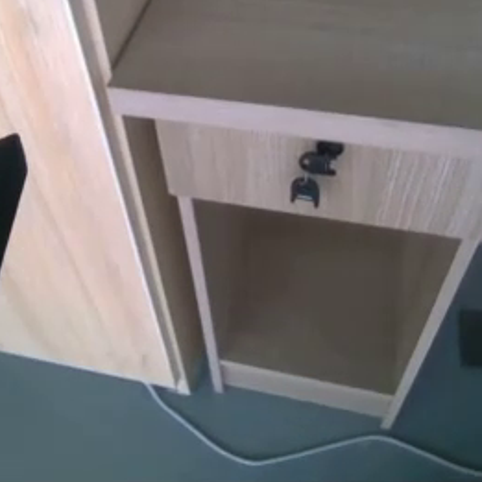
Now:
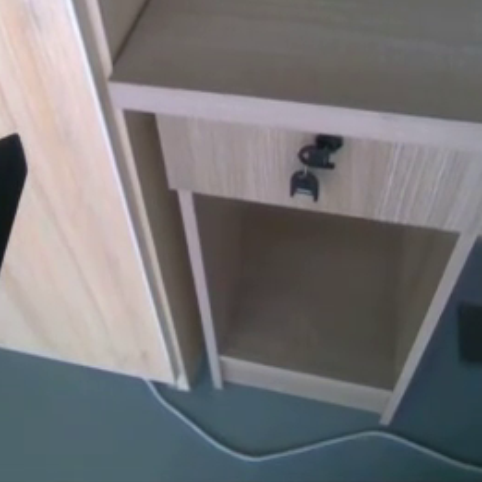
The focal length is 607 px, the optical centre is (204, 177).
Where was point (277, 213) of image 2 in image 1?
[278, 219]
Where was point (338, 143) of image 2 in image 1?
[339, 149]
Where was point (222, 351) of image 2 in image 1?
[222, 356]
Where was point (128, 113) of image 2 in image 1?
[127, 119]
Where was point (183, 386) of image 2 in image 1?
[184, 390]
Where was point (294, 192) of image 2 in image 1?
[295, 199]
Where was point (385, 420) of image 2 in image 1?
[386, 424]
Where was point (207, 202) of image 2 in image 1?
[207, 208]
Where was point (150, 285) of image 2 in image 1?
[150, 290]
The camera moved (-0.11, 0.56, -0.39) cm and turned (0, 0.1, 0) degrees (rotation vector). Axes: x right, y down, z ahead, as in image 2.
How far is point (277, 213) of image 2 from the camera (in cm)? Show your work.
Same point in image 1: (278, 219)
Lens distortion: small
Corrected for the turn = (278, 219) rotated by (0, -0.1, 0) degrees = (277, 219)
Disparity in y = 219 − 213 = 6 px, too small to triangulate
Depth by eye ≈ 105.9 cm
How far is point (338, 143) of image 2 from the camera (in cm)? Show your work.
Same point in image 1: (339, 149)
Lens distortion: small
Corrected for the turn = (339, 149) rotated by (0, -0.1, 0) degrees = (338, 149)
Disparity in y = 149 − 143 = 6 px, too small to triangulate
Depth by eye ≈ 47.7 cm
